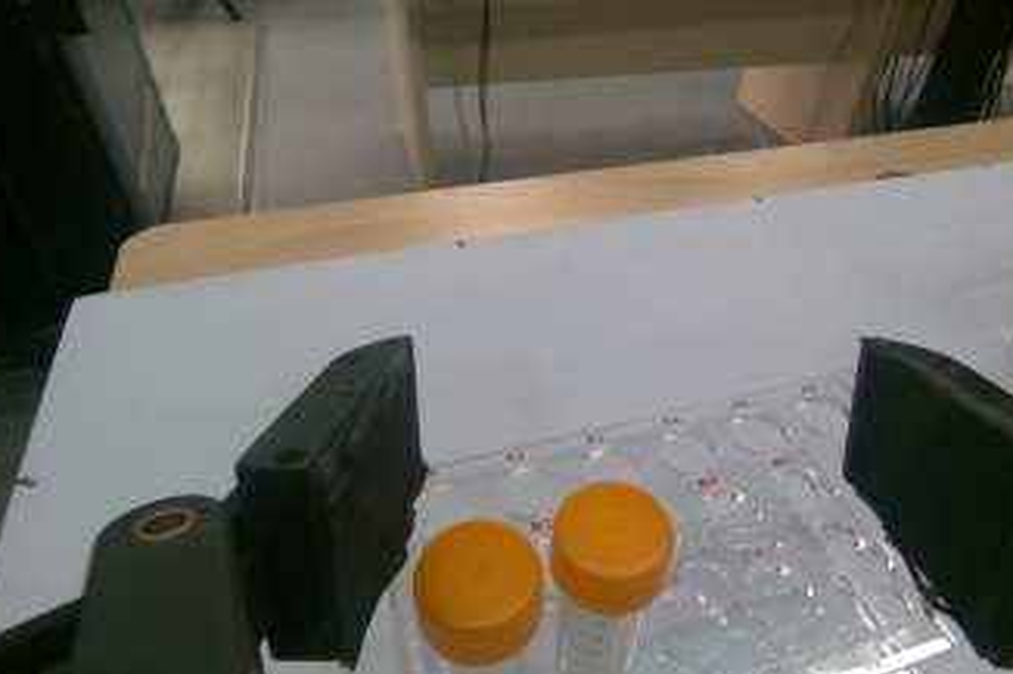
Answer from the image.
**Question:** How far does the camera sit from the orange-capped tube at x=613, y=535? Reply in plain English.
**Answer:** I'd estimate 11.4 cm.

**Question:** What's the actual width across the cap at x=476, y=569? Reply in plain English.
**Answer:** Looks like 2.0 cm.

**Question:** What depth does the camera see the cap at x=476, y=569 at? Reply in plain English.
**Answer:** Close to 10.7 cm.

